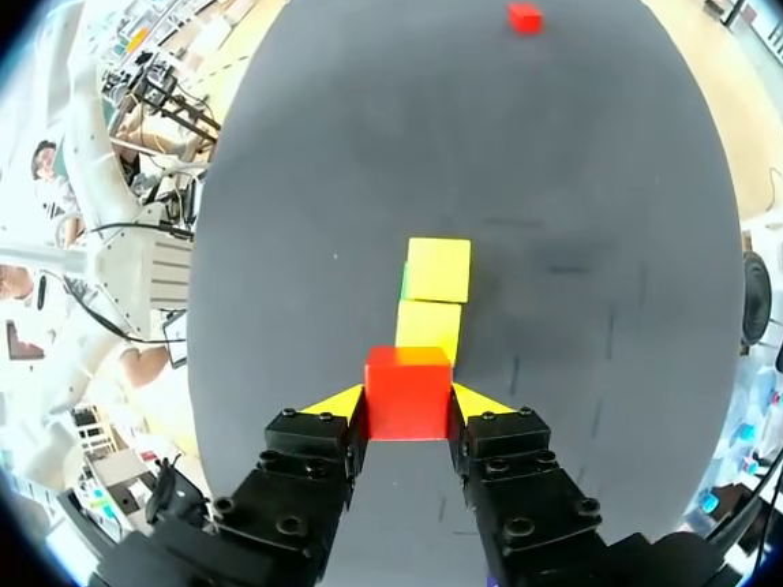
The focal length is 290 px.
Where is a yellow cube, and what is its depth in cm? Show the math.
Position in the image: (438, 262)
Opposite edges: (407, 268), (470, 271)
Span in pixels = sqrt((470 - 407)^2 + (271 - 268)^2) = 63 px
Actual span ≈ 3.1 cm
Distance from the camera = focal length * actual span / span in pixels = 290 * 3.1 / 63 = 14.3 cm
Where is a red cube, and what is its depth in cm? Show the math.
Position in the image: (407, 381)
Opposite edges: (364, 393), (449, 393)
Span in pixels = 449 - 364 = 85 px
Actual span ≈ 2.9 cm
Distance from the camera = focal length * actual span / span in pixels = 290 * 2.9 / 85 = 9.9 cm
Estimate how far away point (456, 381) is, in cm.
22.1
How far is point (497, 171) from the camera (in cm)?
22.4
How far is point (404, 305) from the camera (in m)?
0.142
